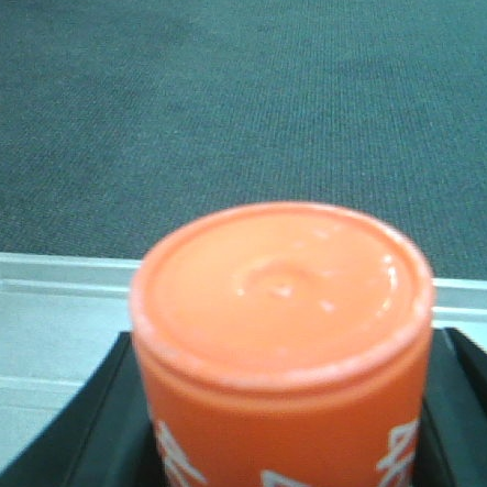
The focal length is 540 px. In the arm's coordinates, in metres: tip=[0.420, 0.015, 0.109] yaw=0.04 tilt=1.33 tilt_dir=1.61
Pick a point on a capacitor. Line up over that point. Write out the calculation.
Capacitor: pixel (281, 303)
Spot straight below the gripper: (282, 353)
Offset right in the image ≈ 0.000 m
Offset up in the image ≈ -0.027 m (measured parallel to the ground, though from here the point appears above the landing spot)
Image right, in the arm's axes = (cos(yaw), sin(yaw)) = (cos(0.04), sin(0.04)) = (0.999, 0.040)
Image up, in the arm's axes = (-sin(yaw), cos(yaw)) = (-0.040, 0.999)
Move = offset right · image right + offset up · image up = 0.000 · (0.999, 0.040) + (-0.027) · (-0.040, 0.999) = (0.001, -0.027) m
Goal = tip + move = (0.420, 0.015) + (0.001, -0.027) = (0.421, -0.012) m
Length of the move = √(0.001² + (-0.027)²) = 0.027 m
Lined up already (within 0.02 m)? 0.027 ≥ 0.02, so no
